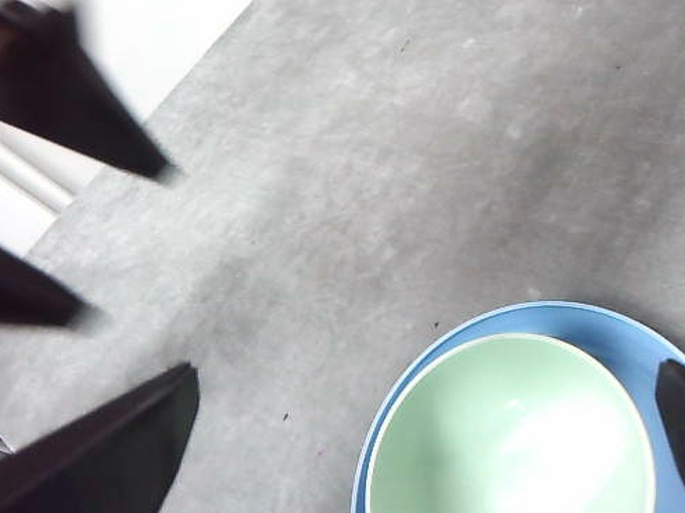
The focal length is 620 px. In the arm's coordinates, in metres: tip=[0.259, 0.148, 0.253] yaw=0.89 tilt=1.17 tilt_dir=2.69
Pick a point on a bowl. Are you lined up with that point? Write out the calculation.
Bowl: at (510, 455)
Going straight down, the gripper lands: below the picture
Offset right in the picture ≈ -0.063 m
Offset up in the picture ≈ 0.080 m
Picture right, in the arm's axes = (cos(yaw), sin(yaw)) = (cos(0.89), sin(0.89)) = (0.629, 0.777)
Picture up, in the arm's axes = (-sin(yaw), cos(yaw)) = (-0.777, 0.629)
Move = offset right × picture right + offset up × picture up = -0.063 × (0.629, 0.777) + 0.080 × (-0.777, 0.629) = (-0.102, 0.001) m
Goal = tip + move = (0.259, 0.148) + (-0.102, 0.001) = (0.157, 0.149) m
Length of the move = √((-0.102)² + 0.001²) = 0.102 m
Lined up (within 0.02 m)? 0.102 ≥ 0.02, so no
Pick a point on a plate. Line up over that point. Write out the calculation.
Plate: at (527, 316)
Going straight down, the gripper lands: below the picture
Offset right in the picture ≈ -0.037 m
Offset up in the picture ≈ 0.148 m
Picture right, in the arm's axes = (cos(yaw), sin(yaw)) = (cos(0.89), sin(0.89)) = (0.629, 0.777)
Picture up, in the arm's axes = (-sin(yaw), cos(yaw)) = (-0.777, 0.629)
Move = offset right × picture right + offset up × picture up = -0.037 × (0.629, 0.777) + 0.148 × (-0.777, 0.629) = (-0.138, 0.064) m
Goal = tip + move = (0.259, 0.148) + (-0.138, 0.064) = (0.121, 0.212) m
Length of the move = √((-0.138)² + 0.064²) = 0.152 m
Lined up already (within 0.02 m)? 0.152 ≥ 0.02, so no
